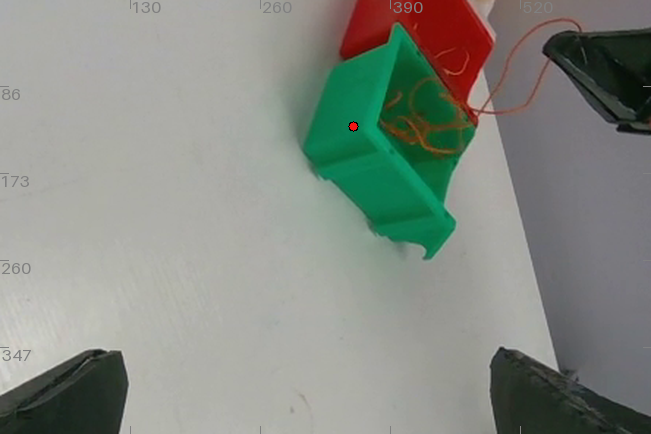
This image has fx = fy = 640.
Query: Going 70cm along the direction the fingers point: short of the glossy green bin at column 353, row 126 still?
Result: Nope.
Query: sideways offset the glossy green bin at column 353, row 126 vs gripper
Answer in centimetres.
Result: Right 3.2cm.
